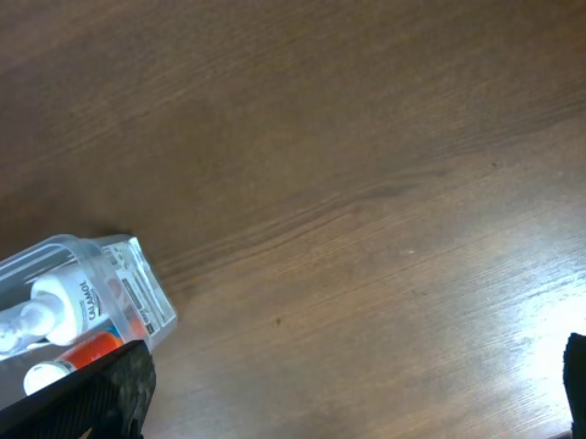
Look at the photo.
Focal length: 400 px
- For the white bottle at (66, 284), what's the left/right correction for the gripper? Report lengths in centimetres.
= left by 22.1
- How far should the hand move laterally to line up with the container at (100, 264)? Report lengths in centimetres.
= left by 20.8
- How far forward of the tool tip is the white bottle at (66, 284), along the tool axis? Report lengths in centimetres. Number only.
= 18.8
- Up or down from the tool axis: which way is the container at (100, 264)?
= down
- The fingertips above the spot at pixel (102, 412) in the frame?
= yes
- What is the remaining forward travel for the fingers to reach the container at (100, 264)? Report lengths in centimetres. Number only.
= 21.5
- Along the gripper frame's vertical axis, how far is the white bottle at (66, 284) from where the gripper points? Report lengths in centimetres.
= down by 10.6
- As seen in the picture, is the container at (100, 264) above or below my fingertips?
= above
